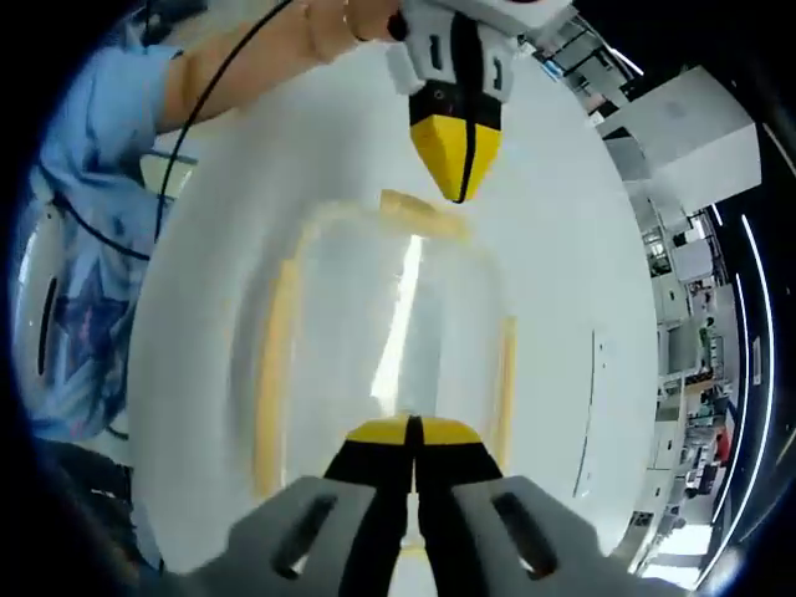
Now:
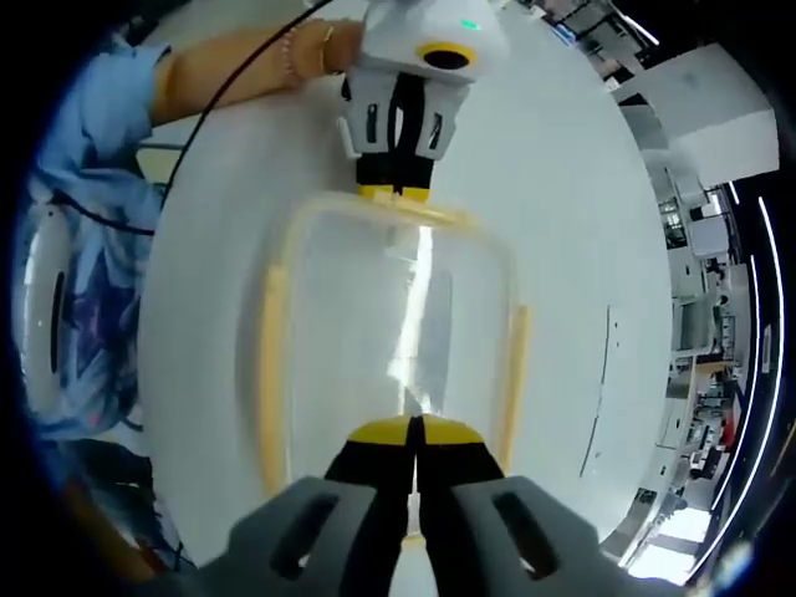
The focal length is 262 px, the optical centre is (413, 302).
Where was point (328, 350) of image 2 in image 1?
[322, 354]
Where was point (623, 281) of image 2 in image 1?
[608, 306]
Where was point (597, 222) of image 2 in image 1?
[581, 248]
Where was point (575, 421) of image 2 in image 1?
[565, 440]
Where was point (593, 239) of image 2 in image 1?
[578, 265]
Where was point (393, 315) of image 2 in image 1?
[387, 324]
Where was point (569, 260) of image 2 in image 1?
[554, 283]
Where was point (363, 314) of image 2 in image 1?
[358, 321]
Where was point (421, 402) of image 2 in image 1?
hidden
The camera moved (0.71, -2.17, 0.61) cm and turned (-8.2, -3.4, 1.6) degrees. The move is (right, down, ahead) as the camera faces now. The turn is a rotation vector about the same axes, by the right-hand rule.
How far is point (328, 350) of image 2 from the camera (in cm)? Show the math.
Match in image 1: (322, 354)
Lens distortion: small
Corrected for the turn = (322, 354) rotated by (8.2, 3.4, -1.6) degrees = (341, 317)
Parallax in y = 317 - 350 = -33 px
Pixels from centre = 317 - 302 = 15 px
Depth = (focal length * move down - pixels from centre * move ahead) / parallax = (262 * (-2.17) - 15 * 0.61) / (-33) = (-568.54 - 9.15) / (-33) = -577.69 / (-33) = 17.5 cm
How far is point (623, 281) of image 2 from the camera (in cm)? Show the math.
Match in image 1: (608, 306)
Lens distortion: too large to triangulate
Depth by eye ~ 37.3 cm
